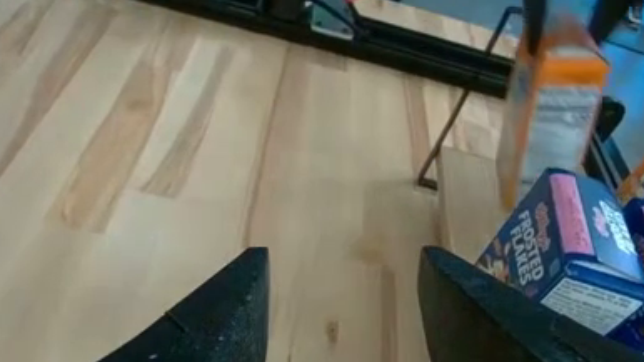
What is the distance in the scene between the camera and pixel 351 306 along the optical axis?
39.3 centimetres

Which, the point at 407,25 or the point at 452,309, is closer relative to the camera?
the point at 452,309

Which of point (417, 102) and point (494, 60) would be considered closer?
point (417, 102)

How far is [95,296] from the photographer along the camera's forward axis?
34.5cm

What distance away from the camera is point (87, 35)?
54.3 cm

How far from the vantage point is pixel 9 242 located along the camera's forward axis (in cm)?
35.6

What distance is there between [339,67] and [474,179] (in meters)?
0.233

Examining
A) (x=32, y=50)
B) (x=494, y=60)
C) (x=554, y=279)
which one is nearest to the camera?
(x=554, y=279)

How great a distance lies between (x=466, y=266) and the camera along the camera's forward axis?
0.316 feet

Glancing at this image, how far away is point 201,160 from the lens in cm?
45.8

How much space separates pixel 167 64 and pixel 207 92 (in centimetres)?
5.6

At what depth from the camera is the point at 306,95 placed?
56.7cm

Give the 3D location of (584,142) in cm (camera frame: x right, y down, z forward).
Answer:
(16.7, -2.4, 35.0)

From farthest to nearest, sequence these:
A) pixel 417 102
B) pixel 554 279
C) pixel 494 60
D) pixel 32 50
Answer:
pixel 494 60 > pixel 417 102 > pixel 32 50 > pixel 554 279

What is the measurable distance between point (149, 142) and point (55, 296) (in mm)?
161

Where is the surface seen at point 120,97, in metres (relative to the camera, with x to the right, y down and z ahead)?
(-0.183, -0.076, 0.489)

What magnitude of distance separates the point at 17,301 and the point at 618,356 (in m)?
0.351

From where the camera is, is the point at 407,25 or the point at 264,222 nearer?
the point at 264,222

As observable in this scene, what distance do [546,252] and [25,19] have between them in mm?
528

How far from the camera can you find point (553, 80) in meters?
0.326

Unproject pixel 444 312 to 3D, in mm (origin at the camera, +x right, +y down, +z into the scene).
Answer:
(21, 22, 92)

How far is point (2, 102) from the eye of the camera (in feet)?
1.463

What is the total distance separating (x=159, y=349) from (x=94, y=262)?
0.329 m
